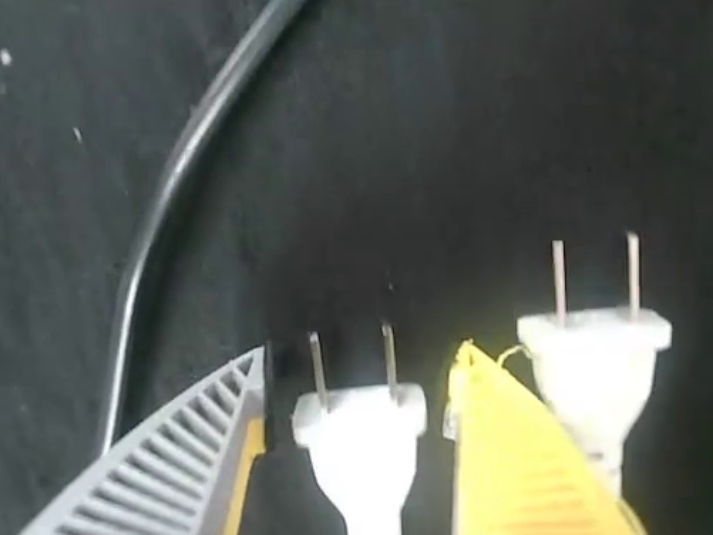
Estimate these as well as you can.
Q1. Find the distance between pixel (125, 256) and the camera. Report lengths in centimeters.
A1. 12.0

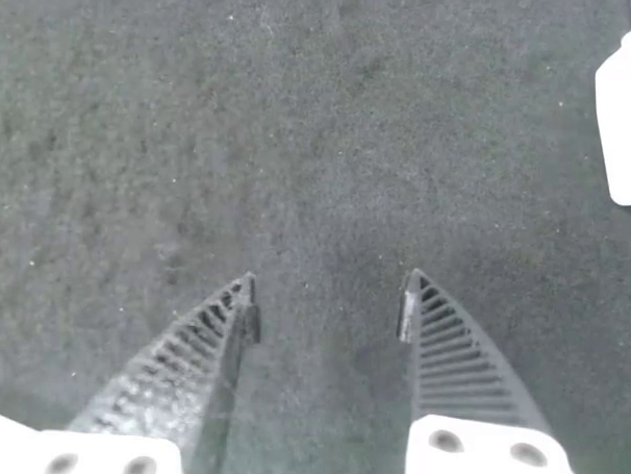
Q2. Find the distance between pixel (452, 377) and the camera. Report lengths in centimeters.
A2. 9.4

